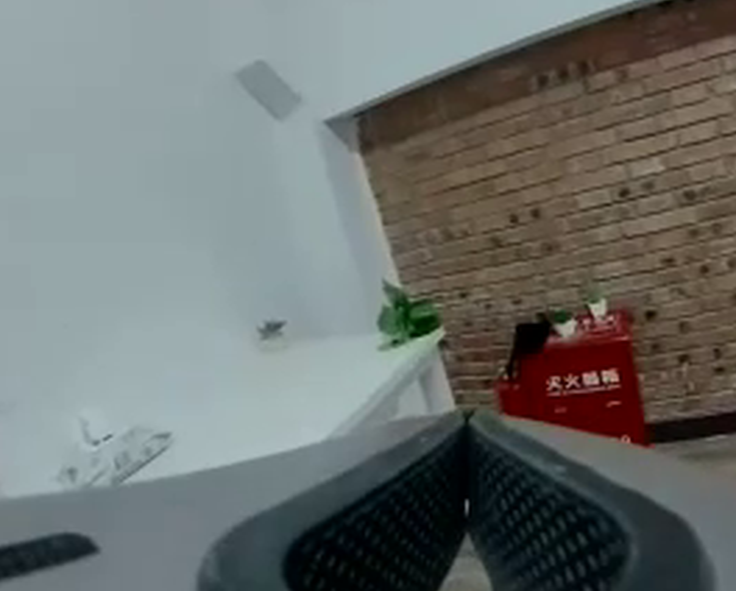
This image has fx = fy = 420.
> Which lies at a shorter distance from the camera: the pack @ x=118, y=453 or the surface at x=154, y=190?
the pack @ x=118, y=453
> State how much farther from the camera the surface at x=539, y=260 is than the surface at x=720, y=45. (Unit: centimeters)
51.8 cm
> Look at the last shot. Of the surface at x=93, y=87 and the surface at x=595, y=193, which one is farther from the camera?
the surface at x=595, y=193
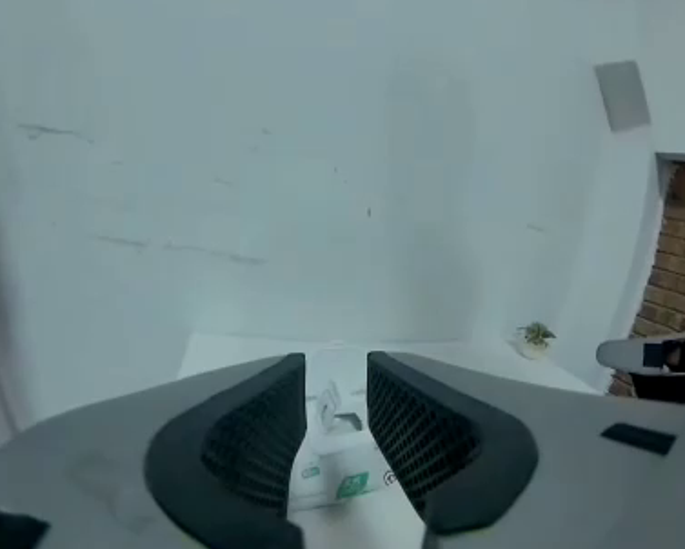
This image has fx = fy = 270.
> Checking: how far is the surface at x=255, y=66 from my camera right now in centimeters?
32.0 cm
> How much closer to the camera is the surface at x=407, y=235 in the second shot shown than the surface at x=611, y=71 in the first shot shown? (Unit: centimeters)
45.4 cm
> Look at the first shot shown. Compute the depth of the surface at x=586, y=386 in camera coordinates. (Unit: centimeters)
112.9 cm
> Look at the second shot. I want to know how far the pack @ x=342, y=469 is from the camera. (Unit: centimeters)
23.8 cm
